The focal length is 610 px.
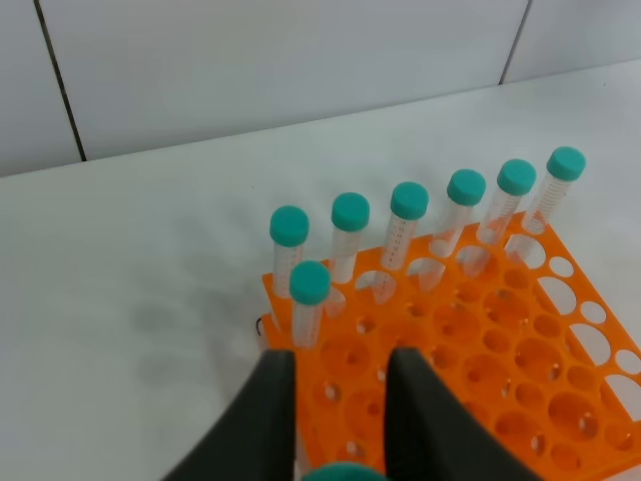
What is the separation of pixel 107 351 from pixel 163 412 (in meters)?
0.058

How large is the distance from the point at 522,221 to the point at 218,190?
9.16 inches

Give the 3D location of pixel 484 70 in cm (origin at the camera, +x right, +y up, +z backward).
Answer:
(15.7, 16.1, -59.2)

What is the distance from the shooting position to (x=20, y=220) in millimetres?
454

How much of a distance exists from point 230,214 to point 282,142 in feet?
0.308

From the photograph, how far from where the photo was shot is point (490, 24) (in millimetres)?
549

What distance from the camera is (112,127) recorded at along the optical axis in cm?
49.1

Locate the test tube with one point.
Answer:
[346,471]

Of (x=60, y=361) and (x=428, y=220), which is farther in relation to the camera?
(x=428, y=220)

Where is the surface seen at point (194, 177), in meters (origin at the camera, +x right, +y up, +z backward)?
(-0.103, 0.048, -0.497)

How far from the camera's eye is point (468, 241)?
409 mm

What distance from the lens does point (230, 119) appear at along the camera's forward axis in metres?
0.527

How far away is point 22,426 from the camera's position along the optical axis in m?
0.359

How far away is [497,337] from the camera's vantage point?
1.258ft

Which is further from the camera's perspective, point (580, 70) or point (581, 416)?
point (580, 70)

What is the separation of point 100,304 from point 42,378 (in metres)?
0.060

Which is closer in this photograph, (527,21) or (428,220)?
(428,220)

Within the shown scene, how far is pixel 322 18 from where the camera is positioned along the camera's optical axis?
48.1 cm
